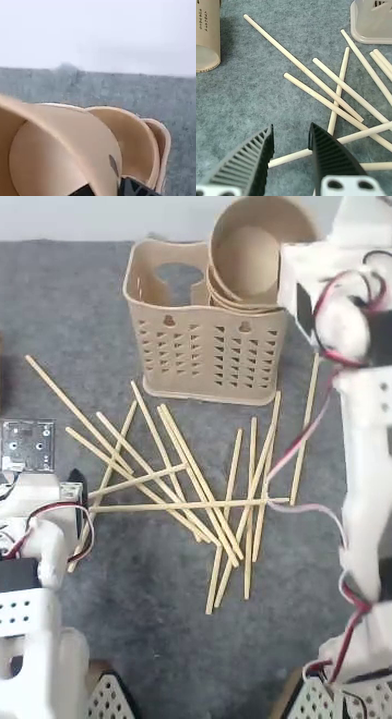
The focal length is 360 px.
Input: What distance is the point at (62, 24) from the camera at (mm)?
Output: 431 millimetres
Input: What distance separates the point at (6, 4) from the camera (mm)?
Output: 424 millimetres
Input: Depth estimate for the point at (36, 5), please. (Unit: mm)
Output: 416 millimetres
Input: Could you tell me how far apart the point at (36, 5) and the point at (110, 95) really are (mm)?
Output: 131 millimetres
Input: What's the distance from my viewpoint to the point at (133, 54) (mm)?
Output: 446 millimetres
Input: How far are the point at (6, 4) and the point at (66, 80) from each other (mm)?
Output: 111 millimetres
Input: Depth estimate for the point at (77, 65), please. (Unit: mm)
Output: 480 millimetres
